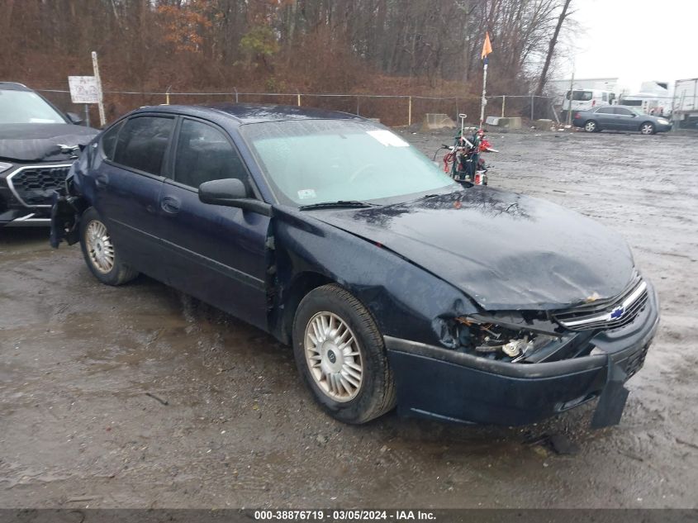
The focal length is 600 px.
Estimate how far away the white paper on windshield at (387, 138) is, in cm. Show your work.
Edges: (366, 131), (409, 145)
Actual span ≈ 35.0 cm
Span in pixels = sqrt((409 - 366)^2 + (145 - 131)^2) = 45 px
Depth = focal length * actual span / span in pixels = 600 * 35.0 / 45 = 466.7 cm
